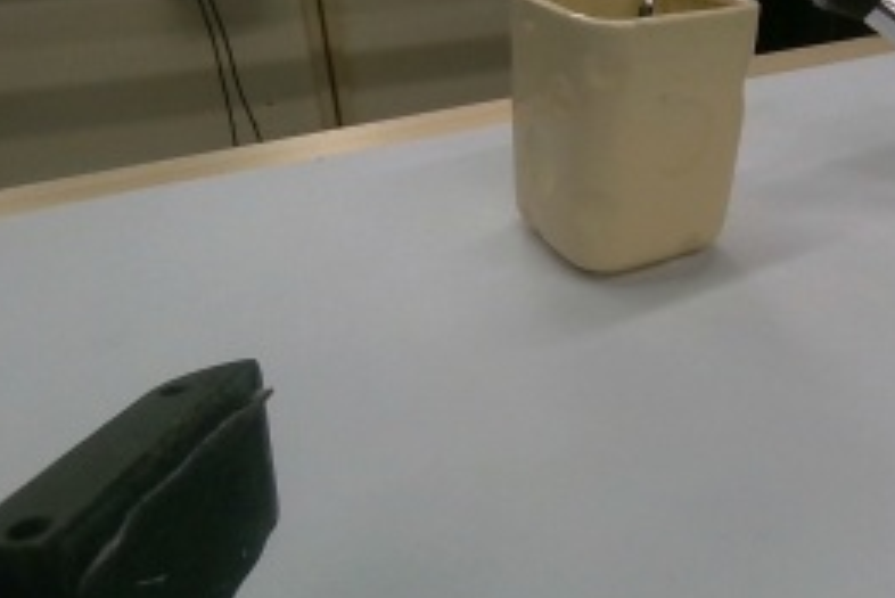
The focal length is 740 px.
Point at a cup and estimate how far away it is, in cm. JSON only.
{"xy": [626, 76], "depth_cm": 26.9}
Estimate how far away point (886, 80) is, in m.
0.553
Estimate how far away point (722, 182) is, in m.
0.323
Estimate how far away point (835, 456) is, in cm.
24.1
